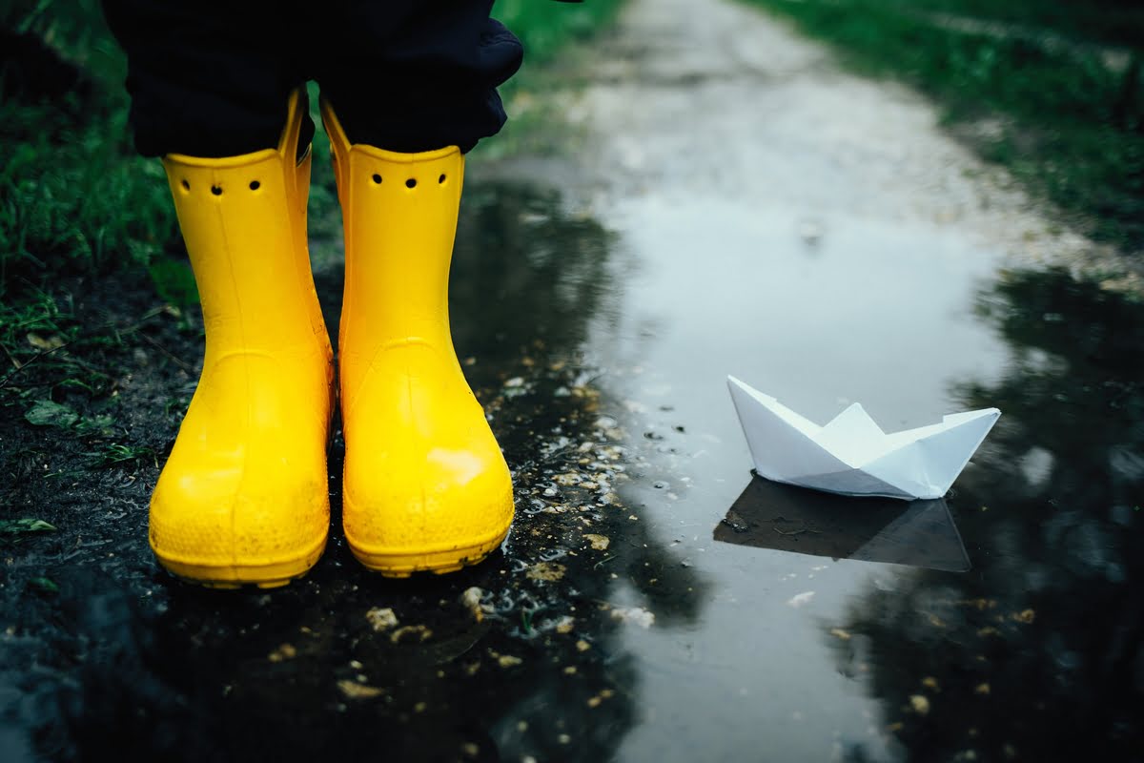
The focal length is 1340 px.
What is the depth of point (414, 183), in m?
0.629
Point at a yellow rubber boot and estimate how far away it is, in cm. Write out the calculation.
Location: (250, 379)
Endpoints: (242, 581), (291, 97)
Apparent size = √((291 − 242)² + (581 − 97)²) = 486 px
Physical size ≈ 22.5 cm
Depth = focal length × physical size ÷ apparent size = 1340 × 22.5 ÷ 486 = 62.0 cm
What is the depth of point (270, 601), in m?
0.608
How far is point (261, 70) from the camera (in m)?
0.595
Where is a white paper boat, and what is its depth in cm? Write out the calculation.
Location: (857, 447)
Endpoints: (747, 436), (967, 459)
Apparent size = √((967 − 747)² + (459 − 436)²) = 221 px
Physical size ≈ 11.5 cm
Depth = focal length × physical size ÷ apparent size = 1340 × 11.5 ÷ 221 = 69.7 cm
